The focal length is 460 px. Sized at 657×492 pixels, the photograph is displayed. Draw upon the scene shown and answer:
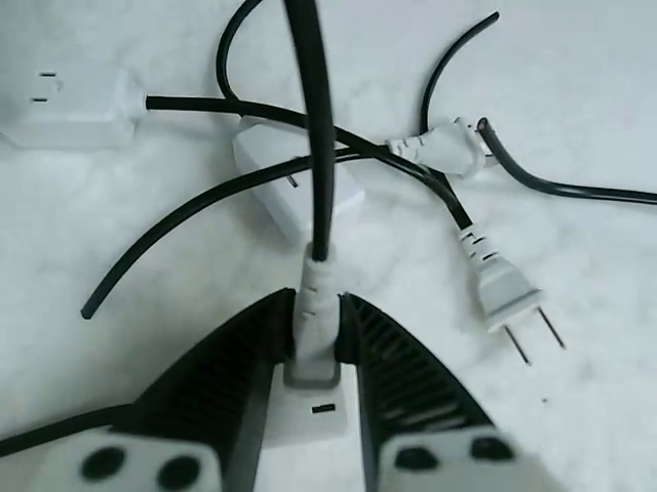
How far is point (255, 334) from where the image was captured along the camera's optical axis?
0.369 feet

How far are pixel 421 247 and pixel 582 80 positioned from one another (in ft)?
0.412

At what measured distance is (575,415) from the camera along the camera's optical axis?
6.35 inches

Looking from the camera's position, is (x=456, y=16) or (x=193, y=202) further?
(x=456, y=16)

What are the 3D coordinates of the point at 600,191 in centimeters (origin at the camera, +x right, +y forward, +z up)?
(11.3, 19.1, 2.0)

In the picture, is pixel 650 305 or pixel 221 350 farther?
pixel 650 305

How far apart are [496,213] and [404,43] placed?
4.14 inches

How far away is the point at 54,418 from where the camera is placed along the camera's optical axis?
159mm

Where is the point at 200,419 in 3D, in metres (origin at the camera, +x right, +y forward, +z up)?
(-0.022, 0.085, -0.033)

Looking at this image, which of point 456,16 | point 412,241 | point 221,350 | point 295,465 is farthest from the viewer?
point 456,16

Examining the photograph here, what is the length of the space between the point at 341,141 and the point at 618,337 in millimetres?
125

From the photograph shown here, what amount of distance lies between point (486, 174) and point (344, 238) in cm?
6.7

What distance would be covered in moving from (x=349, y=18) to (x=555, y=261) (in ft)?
0.514

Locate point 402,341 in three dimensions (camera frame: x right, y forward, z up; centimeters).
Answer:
(1.9, 11.0, -2.4)

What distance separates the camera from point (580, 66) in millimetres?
229

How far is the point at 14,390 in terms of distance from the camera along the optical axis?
6.38 inches

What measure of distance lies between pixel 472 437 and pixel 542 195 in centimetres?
14.1

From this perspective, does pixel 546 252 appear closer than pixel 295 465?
No

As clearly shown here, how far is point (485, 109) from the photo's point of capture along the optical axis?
216 mm

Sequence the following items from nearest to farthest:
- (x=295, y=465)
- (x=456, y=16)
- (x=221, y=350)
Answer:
(x=221, y=350)
(x=295, y=465)
(x=456, y=16)

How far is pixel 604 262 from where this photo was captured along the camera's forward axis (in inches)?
7.21

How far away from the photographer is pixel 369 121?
0.217 meters

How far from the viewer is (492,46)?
0.761ft
